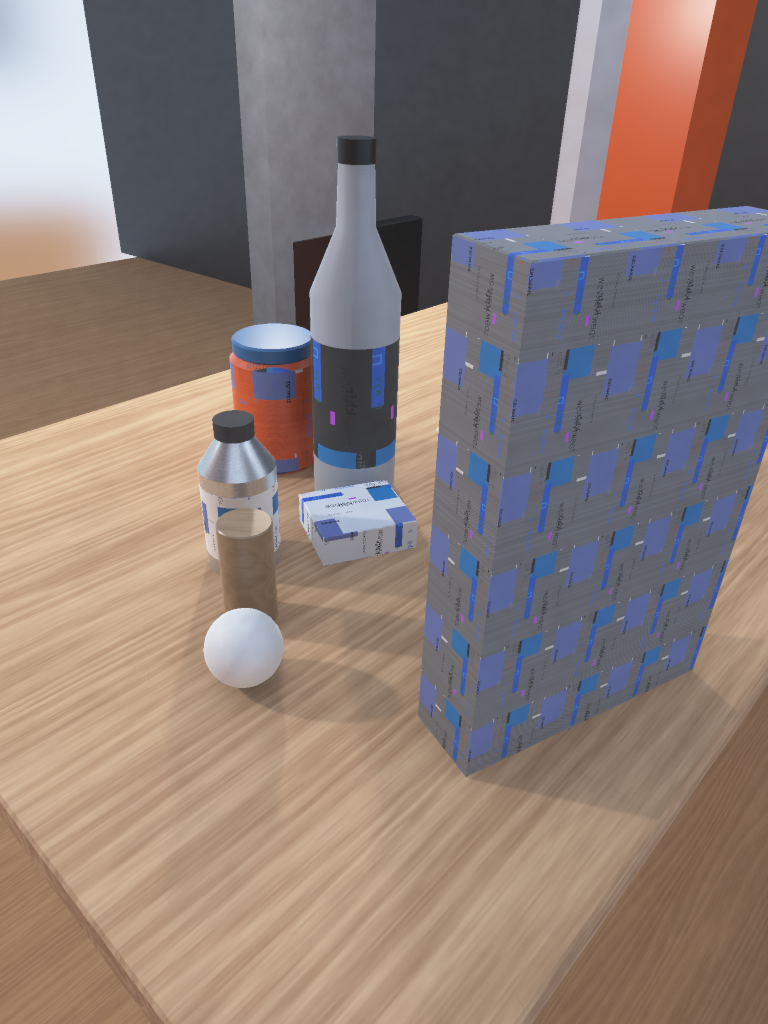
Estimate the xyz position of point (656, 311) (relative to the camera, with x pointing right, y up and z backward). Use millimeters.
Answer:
(119, 88, -327)

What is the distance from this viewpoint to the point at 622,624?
440mm

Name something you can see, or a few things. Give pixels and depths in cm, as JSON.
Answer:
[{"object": "bottle", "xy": [236, 478], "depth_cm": 54.5}, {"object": "jar", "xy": [276, 390], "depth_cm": 68.2}]

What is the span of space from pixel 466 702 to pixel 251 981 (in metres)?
0.17

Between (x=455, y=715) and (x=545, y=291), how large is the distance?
0.800 ft

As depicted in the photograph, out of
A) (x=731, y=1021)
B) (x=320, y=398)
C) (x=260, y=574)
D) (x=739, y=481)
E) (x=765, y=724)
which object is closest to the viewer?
(x=739, y=481)

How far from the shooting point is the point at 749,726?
167.9 cm

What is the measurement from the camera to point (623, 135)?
1559 mm

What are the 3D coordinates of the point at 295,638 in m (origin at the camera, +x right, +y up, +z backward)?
(-0.063, -0.090, -0.533)

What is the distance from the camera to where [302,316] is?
1809 millimetres

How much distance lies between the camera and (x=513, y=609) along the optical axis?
379 millimetres

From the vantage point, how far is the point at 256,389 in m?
0.68

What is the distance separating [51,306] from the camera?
163.85 inches

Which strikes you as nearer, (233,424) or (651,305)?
(651,305)

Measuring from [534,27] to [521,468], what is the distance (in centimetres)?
327.2

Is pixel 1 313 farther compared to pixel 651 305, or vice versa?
pixel 1 313

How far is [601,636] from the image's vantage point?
17.10 inches

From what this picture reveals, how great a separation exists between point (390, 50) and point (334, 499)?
11.235 ft
